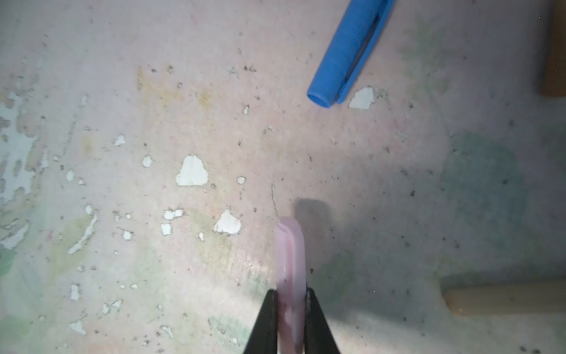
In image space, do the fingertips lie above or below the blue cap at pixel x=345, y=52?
Below
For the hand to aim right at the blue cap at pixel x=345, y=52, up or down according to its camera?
Up
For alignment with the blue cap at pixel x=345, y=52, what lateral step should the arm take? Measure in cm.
Right 2.7 cm
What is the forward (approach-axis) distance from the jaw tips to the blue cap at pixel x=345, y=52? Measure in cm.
4.0 cm
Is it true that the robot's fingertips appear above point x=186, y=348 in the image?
Yes
